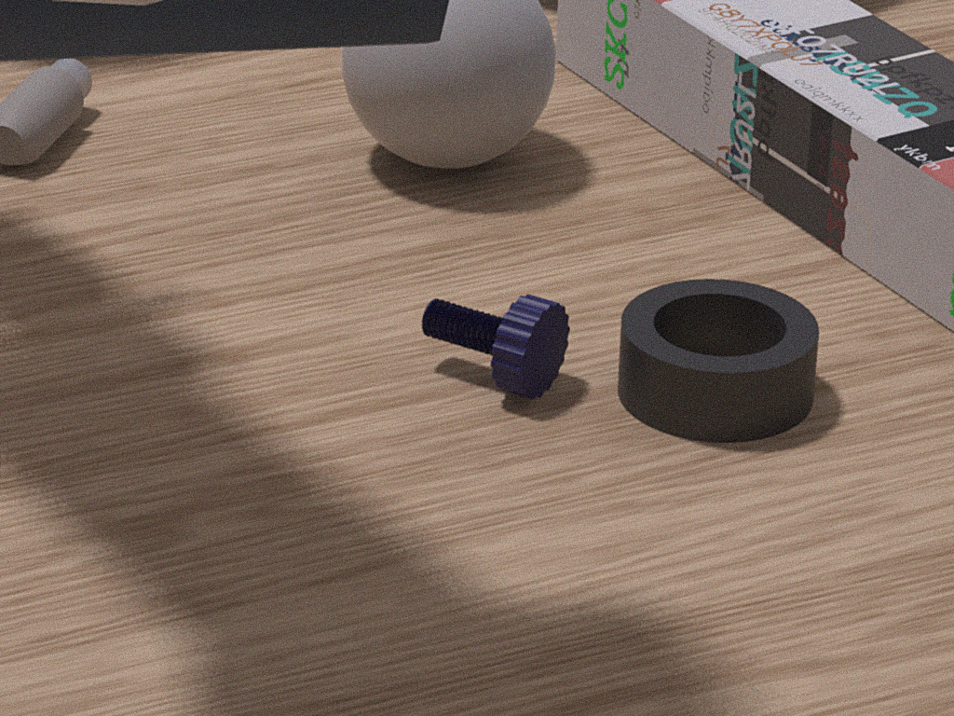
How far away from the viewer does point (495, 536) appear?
2.517ft

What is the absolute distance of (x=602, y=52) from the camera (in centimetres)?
97.5

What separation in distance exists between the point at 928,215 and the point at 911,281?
21 mm

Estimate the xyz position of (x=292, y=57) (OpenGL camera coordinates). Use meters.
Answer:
(-0.054, 0.088, -0.997)

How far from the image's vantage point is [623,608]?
0.74 meters

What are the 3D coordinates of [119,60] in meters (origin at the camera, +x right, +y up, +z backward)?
(-0.104, 0.087, -0.992)

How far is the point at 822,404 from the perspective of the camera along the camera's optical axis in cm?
82.4

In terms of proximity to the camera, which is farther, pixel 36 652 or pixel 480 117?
pixel 480 117

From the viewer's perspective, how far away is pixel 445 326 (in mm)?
826

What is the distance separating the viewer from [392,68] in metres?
0.90

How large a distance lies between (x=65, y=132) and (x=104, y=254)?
7.6 cm

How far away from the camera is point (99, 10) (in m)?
0.63

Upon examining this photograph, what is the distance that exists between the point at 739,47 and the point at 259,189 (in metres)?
0.14

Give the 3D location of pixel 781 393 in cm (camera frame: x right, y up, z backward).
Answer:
(7.2, -0.8, -80.5)

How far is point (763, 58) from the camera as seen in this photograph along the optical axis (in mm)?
910

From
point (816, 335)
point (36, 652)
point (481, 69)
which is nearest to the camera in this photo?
point (36, 652)

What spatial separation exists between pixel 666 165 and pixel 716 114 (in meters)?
0.02

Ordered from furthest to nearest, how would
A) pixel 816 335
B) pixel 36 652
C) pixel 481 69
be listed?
pixel 481 69 > pixel 816 335 > pixel 36 652

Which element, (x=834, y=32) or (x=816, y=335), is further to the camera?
(x=834, y=32)

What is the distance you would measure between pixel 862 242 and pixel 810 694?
19.7 centimetres

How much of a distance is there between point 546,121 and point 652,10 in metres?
0.04

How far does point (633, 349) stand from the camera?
809 millimetres

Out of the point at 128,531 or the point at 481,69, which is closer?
the point at 128,531
